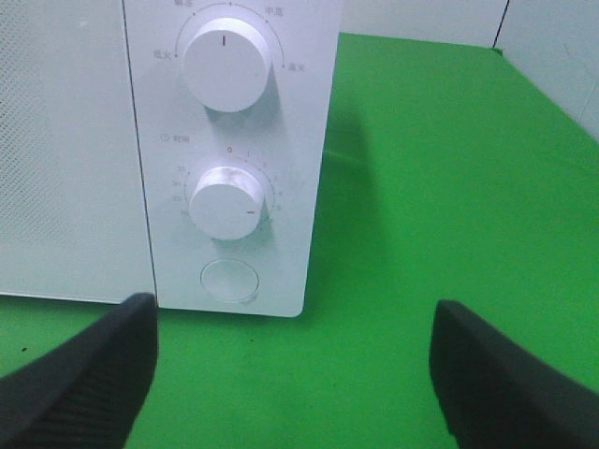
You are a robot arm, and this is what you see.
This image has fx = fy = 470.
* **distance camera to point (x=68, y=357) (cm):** 8
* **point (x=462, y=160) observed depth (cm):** 56
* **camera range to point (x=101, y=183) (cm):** 25
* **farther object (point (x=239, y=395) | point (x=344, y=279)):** point (x=344, y=279)
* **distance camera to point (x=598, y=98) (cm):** 63
